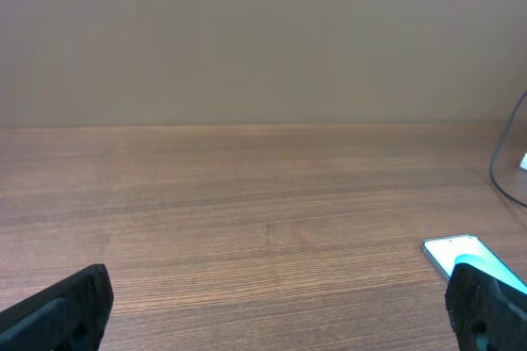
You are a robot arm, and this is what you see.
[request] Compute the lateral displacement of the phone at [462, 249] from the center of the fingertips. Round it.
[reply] Around 19 centimeters right.
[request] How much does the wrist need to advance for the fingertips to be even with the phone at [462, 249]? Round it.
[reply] 21 centimeters from the fingertips.
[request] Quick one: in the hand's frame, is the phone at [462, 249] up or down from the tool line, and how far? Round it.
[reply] Move 17 centimeters down.
